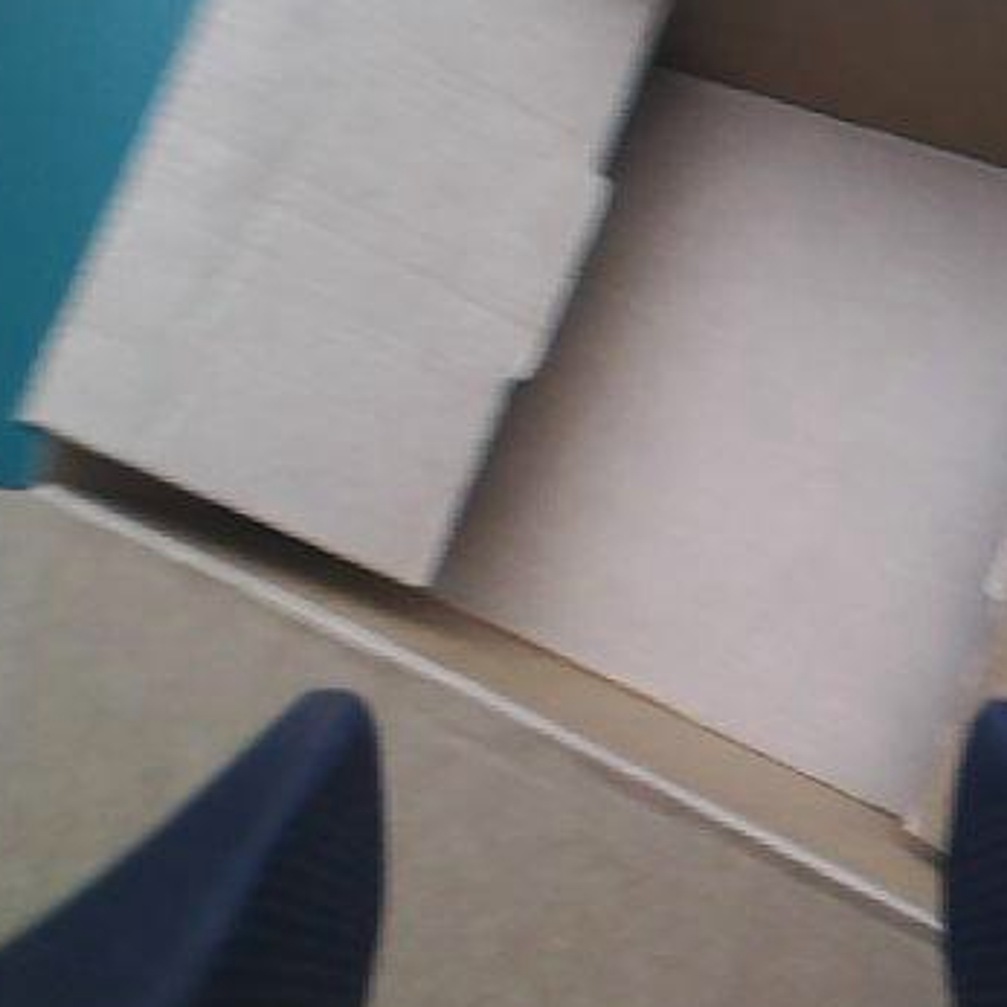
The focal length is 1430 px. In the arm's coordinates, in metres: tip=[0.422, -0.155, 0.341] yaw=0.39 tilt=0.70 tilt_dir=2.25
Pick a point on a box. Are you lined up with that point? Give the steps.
Box: at (799, 375)
Where the gripper would land if it went straight down: (883, 846)
Offset right in the picture ~ -0.020 m
Offset up in the picture ~ 0.128 m
Picture right, in the arm's axes = (cos(yaw), sin(yaw)) = (cos(0.39), sin(0.39)) = (0.925, 0.380)
Picture up, in the arm's axes = (-sin(yaw), cos(yaw)) = (-0.380, 0.925)
Move = offset right * picture right + offset up * picture up = -0.020 * (0.925, 0.380) + 0.128 * (-0.380, 0.925) = (-0.067, 0.111) m
Goal = tip + move = (0.422, -0.155) + (-0.067, 0.111) = (0.355, -0.044) m
Distance to move = sqrt((-0.067)**2 + 0.111**2) = 0.130 m
Lined up (within 0.02 m)? 0.130 >= 0.02, so no
